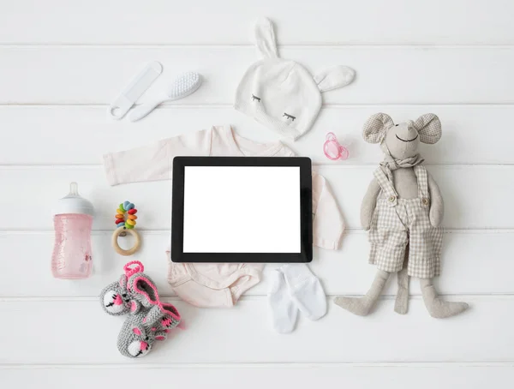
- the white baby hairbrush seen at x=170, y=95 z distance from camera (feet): 4.6
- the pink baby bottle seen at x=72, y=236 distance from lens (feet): 4.5
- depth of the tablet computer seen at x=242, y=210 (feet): 4.6
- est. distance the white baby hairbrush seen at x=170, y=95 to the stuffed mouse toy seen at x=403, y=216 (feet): 1.5
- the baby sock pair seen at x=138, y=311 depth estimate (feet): 4.3
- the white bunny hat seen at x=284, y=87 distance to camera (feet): 4.7
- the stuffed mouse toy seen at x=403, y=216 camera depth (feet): 4.4
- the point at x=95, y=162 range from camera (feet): 4.6
